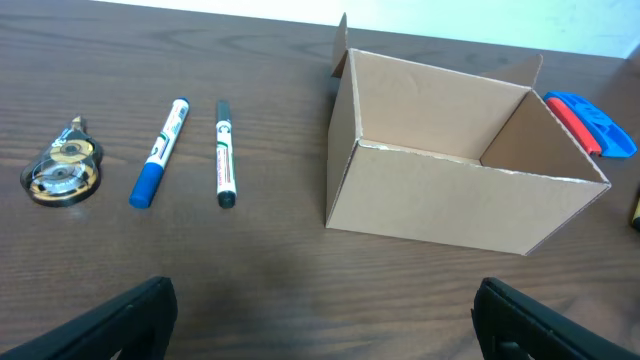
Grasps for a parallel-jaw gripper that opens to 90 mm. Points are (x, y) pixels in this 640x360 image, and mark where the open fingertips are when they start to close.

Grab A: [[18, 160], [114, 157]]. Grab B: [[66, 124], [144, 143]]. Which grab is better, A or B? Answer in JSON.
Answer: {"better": "A", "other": "slips"}

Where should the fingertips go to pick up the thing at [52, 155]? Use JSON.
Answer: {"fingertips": [[8, 193], [106, 141]]}

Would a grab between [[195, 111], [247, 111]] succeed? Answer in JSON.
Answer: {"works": false, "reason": "off_balance"}

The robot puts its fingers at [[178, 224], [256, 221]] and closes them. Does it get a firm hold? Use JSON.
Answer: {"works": false, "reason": "misses"}

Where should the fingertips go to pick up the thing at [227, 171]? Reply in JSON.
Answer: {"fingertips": [[205, 151], [242, 150]]}

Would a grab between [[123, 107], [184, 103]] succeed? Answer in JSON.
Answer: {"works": false, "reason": "slips"}

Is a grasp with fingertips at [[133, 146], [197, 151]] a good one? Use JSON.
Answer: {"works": true}

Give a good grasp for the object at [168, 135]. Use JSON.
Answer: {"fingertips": [[146, 147], [185, 152]]}

